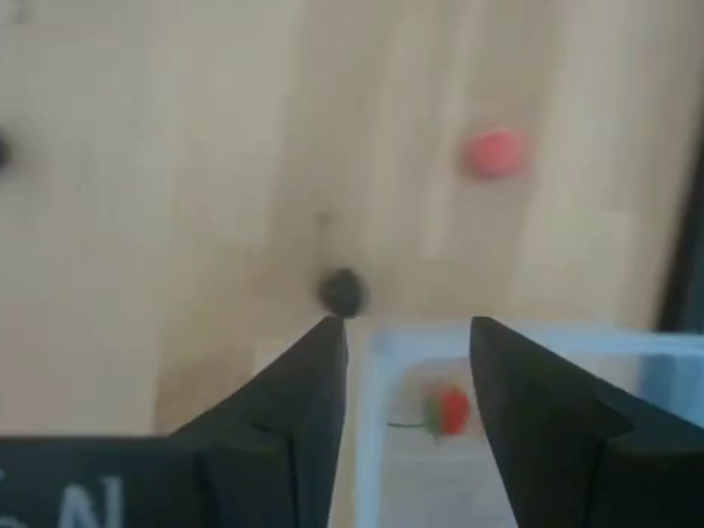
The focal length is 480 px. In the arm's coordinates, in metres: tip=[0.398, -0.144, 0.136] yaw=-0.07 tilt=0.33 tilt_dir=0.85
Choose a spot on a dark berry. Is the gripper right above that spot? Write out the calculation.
Dark berry: pixel (343, 294)
Where the gripper would land: (318, 272)
Error right in the picture ~ 0.012 m
Error up in the picture ~ -0.010 m
Picture right, in the arm's axes = (cos(yaw), sin(yaw)) = (cos(-0.07), sin(-0.07)) = (0.998, -0.070)
Picture up, in the arm's axes = (-sin(yaw), cos(yaw)) = (0.070, 0.998)
Move = error right * picture right + error up * picture up = 0.012 * (0.998, -0.070) + (-0.010) * (0.070, 0.998) = (0.011, -0.011) m
Target = tip + move = (0.398, -0.144) + (0.011, -0.011) = (0.409, -0.155) m
Length of the move = sqrt(0.011**2 + (-0.011)**2) = 0.016 m
Lined up (within 0.02 m)? 0.016 < 0.02, so yes
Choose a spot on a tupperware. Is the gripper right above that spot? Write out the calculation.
Tupperware: pixel (437, 481)
Where the gripper would land: (318, 272)
Error right in the picture ~ 0.071 m
Error up in the picture ~ -0.127 m
Picture right, in the arm's axes = (cos(yaw), sin(yaw)) = (cos(-0.07), sin(-0.07)) = (0.998, -0.070)
Picture up, in the arm's axes = (-sin(yaw), cos(yaw)) = (0.070, 0.998)
Move = error right * picture right + error up * picture up = 0.071 * (0.998, -0.070) + (-0.127) * (0.070, 0.998) = (0.062, -0.132) m
Target = tip + move = (0.398, -0.144) + (0.062, -0.132) = (0.460, -0.276) m
Length of the move = sqrt(0.062**2 + (-0.132)**2) = 0.146 m
Lined up (within 0.02 m)? 0.146 >= 0.02, so no
